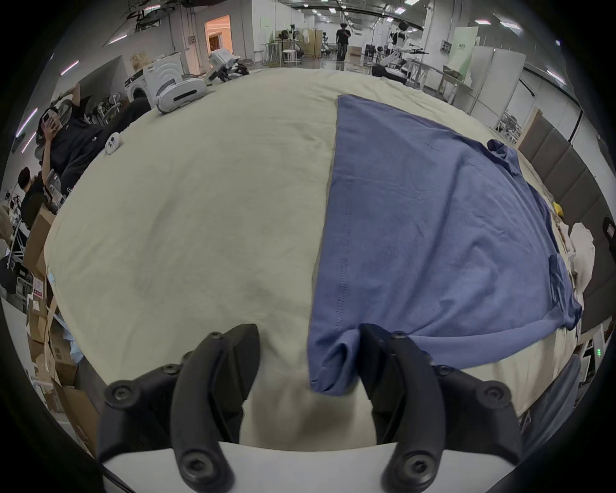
Q1. Which of the shirt at <433, 234> or the surface at <200, 176> is the shorter distance from the camera? Return JSON.
A1. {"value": "shirt at <433, 234>"}

Q2. Next, the distance between the surface at <200, 176> and the shirt at <433, 234>. [centimeters] A rough figure will do. Return JSON.
A2. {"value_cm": 25}

Q3. The surface at <443, 350> — depth (centimeters)? A rough figure will do. Return JSON.
A3. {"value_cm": 11}

Q4. From where the camera stands, is the surface at <218, 373> or the surface at <155, 218> closer? Return JSON.
A4. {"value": "surface at <218, 373>"}

Q5. Say whether the surface at <178, 194> is located less than 10 cm from the camera that shot this. Return JSON.
A5. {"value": false}

Q6. Along the viewing direction, how far away is the surface at <313, 175> (centimeters)? A rough figure will do. Return JSON.
A6. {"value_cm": 17}

Q7. Need depth of the surface at <264, 116> from the camera. [centimeters] A rough figure will do. Return JSON.
A7. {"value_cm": 25}

